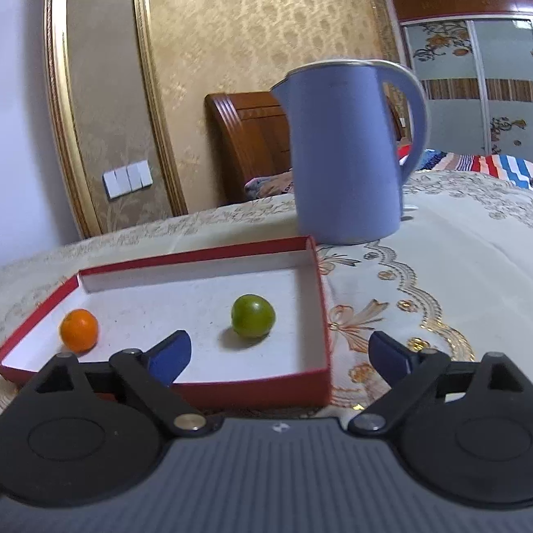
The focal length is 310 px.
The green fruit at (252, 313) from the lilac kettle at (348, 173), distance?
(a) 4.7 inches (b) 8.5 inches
b
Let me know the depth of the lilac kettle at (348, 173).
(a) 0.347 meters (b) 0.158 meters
a
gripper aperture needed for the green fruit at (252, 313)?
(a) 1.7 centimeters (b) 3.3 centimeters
b
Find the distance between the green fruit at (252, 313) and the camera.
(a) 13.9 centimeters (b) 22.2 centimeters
b
